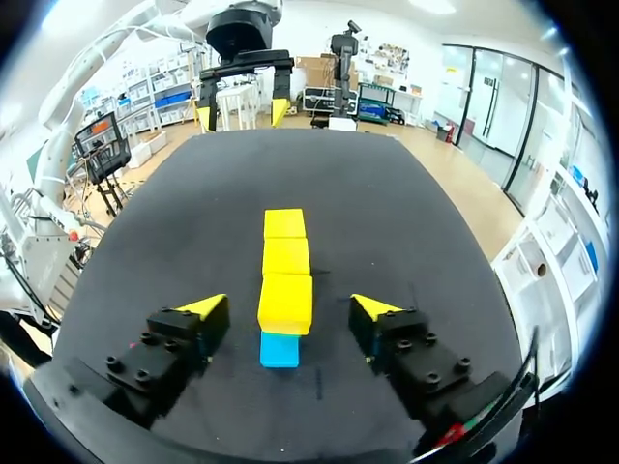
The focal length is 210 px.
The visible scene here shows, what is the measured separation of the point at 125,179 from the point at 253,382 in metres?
2.970

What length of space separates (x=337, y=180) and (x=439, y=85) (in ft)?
17.562

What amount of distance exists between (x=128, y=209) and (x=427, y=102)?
546.7 cm

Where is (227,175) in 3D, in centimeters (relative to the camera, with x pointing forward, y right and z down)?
(37.6, -13.2, -9.6)

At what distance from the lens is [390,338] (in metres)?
0.063

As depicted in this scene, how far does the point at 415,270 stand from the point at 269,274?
198 millimetres

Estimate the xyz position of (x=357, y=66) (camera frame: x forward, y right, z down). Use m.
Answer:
(3.101, 1.258, -3.236)

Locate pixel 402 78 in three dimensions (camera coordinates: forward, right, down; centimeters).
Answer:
(317.3, 235.4, -321.1)

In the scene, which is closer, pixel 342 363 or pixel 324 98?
pixel 342 363

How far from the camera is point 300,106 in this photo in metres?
3.451

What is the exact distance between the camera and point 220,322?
8.8cm

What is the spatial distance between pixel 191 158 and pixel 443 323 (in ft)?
1.915

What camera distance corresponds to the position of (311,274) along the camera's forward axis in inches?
8.88

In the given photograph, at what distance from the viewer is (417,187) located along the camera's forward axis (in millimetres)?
364

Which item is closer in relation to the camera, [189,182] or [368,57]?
[189,182]

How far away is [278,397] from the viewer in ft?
0.423

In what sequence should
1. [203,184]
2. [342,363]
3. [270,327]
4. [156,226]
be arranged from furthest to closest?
1. [203,184]
2. [156,226]
3. [342,363]
4. [270,327]

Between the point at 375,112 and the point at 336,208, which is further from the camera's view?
the point at 375,112

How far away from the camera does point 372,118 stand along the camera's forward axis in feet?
11.214

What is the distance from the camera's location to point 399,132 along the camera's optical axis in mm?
3135

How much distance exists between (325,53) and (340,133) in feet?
12.569

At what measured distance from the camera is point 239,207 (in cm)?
30.8

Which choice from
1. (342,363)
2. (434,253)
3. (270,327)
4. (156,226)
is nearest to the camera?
(270,327)
